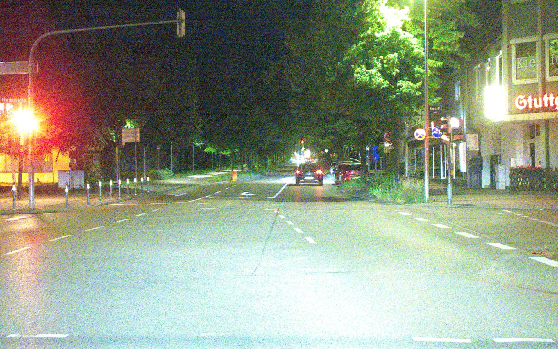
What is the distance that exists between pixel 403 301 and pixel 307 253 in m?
5.88

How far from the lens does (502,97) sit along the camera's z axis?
41.8m

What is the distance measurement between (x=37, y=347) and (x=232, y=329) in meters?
1.77

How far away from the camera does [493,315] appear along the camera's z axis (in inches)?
394

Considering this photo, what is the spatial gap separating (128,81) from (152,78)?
1479mm

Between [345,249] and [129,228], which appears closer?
[345,249]

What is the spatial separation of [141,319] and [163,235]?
35.9 feet

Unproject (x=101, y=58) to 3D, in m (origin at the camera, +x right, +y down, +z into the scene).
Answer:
(-10.16, -6.45, 57.57)

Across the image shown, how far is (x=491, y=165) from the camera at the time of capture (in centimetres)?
5116

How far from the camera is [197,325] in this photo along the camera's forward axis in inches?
362

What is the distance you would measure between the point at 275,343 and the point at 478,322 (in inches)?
90.6

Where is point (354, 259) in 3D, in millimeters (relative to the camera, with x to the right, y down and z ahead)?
(1213, 1375, 15578)

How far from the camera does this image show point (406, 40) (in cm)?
3848

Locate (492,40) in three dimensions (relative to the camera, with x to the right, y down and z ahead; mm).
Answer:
(10785, -6470, 49934)

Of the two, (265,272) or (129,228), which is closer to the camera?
(265,272)

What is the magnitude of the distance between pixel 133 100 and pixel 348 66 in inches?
912

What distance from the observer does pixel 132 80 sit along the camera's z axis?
59.2 metres

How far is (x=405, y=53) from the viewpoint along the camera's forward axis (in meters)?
38.5

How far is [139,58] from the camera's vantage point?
58174 millimetres

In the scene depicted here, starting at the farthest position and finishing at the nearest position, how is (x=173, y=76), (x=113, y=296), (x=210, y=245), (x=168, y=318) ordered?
(x=173, y=76), (x=210, y=245), (x=113, y=296), (x=168, y=318)

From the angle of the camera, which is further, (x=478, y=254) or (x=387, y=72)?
(x=387, y=72)

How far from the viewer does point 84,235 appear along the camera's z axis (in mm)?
20257

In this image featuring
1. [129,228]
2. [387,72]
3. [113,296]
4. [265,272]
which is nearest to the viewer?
[113,296]
